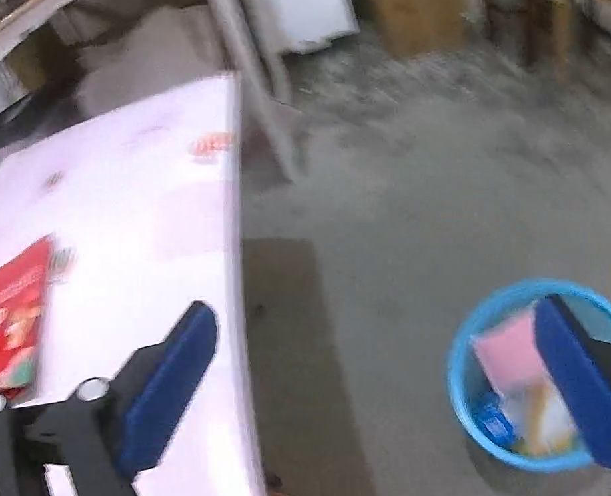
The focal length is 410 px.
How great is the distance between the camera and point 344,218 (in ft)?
3.15

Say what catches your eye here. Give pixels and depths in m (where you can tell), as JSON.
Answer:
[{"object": "table", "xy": [158, 219], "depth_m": 0.380}, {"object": "red bag", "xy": [14, 320]}, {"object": "blue basin", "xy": [463, 364], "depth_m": 0.461}, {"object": "pink packet", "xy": [507, 346], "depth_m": 0.457}]

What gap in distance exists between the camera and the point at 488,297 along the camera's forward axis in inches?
28.34

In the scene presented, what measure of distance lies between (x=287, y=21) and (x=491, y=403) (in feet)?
4.89

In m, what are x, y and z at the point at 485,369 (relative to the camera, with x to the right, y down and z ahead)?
(0.217, 0.159, 0.462)

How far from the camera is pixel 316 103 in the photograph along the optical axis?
4.286ft

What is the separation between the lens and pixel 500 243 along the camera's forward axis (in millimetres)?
779

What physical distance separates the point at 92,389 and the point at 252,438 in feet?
0.58

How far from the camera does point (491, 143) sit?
3.130 feet

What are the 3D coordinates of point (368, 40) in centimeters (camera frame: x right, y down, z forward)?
(23.9, -83.6, 149.5)

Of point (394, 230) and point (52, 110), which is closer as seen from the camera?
point (394, 230)

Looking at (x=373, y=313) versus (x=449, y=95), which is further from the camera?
(x=449, y=95)

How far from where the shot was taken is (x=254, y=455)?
22.4 cm

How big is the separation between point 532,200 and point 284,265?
581mm

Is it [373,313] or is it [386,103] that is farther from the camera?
[386,103]

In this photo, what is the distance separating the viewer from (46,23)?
1449 millimetres

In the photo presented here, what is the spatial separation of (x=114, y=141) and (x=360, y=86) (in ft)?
3.21

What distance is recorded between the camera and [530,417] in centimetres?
42.9
